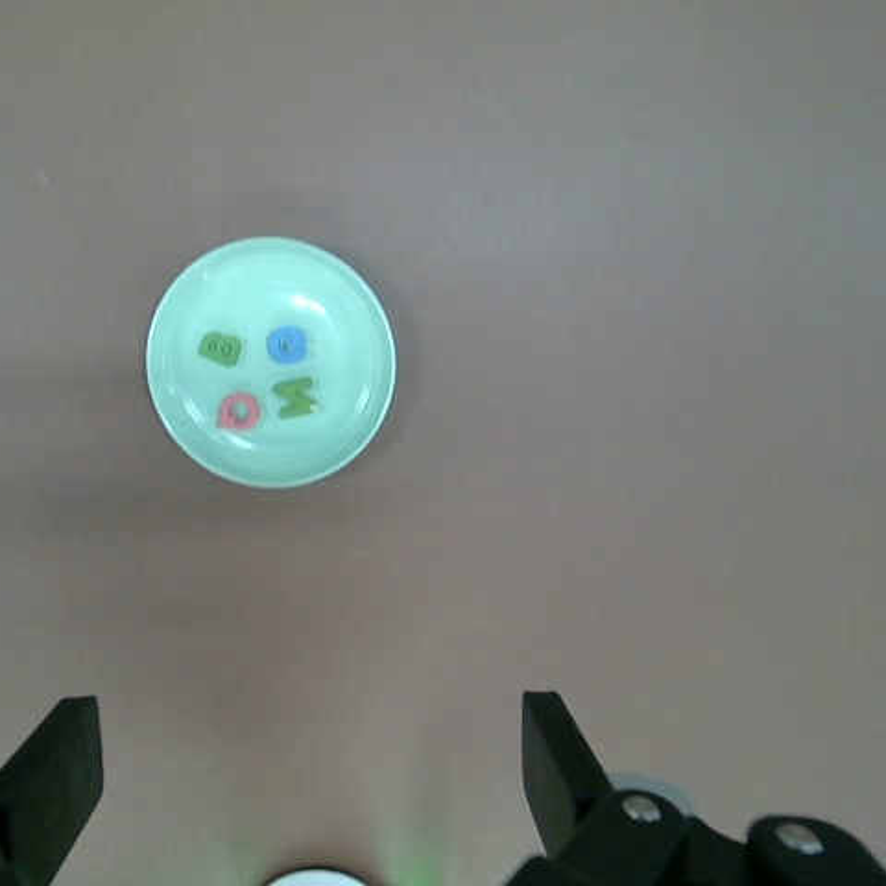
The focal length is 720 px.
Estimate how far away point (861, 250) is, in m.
0.570
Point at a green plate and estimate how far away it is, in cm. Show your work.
Pixel: (270, 359)
Edge pixels: (271, 239), (271, 486)
Size in pixels = 486 - 239 = 247 px
Physical size ≈ 19.8 cm
Depth = focal length * physical size / size in pixels = 720 * 19.8 / 247 = 57.7 cm
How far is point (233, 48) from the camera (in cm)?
54.1
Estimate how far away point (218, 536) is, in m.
0.627
